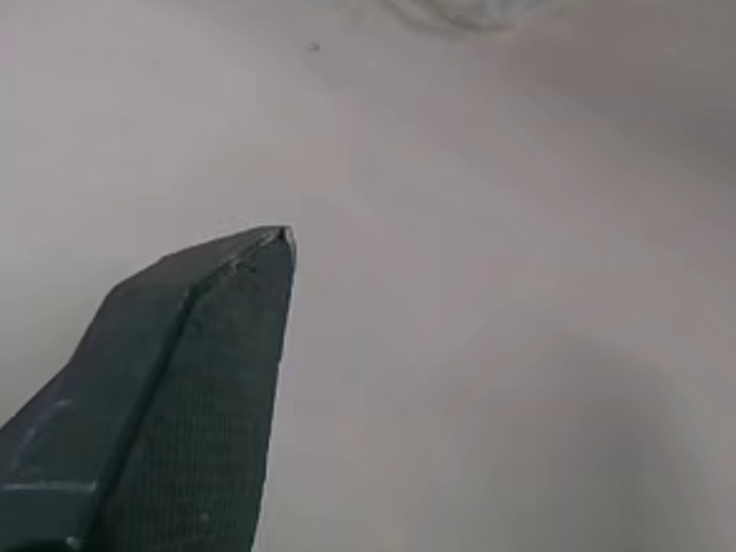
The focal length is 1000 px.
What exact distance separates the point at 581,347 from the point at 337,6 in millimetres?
82

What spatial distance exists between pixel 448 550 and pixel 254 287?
0.045 meters

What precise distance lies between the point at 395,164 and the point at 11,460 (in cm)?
10.2

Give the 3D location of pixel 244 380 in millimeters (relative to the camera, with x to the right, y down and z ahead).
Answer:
(-10, 9, 89)

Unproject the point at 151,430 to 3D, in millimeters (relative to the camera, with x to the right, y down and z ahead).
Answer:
(-14, 10, 68)

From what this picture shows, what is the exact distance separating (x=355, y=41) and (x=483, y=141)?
0.103ft

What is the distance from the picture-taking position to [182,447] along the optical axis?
0.238 feet

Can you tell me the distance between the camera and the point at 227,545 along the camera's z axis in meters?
0.083

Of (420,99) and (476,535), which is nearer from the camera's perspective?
(476,535)

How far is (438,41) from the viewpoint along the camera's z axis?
181 mm

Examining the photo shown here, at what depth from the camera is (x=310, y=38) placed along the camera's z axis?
176 mm

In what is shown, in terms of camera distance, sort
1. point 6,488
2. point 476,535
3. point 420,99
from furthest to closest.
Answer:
point 420,99 > point 476,535 > point 6,488

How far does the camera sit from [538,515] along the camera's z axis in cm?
12.3

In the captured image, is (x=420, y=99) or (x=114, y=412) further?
(x=420, y=99)

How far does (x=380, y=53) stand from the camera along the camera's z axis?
17.7 cm

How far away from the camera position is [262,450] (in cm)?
9.5

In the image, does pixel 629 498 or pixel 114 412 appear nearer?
pixel 114 412

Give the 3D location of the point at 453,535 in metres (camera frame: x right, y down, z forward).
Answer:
(0.010, 0.031, 0.120)

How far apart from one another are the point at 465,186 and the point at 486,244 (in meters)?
0.013

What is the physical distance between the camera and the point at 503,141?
167 millimetres

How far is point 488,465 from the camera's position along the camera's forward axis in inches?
4.97

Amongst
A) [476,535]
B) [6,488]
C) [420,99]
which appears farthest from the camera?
[420,99]
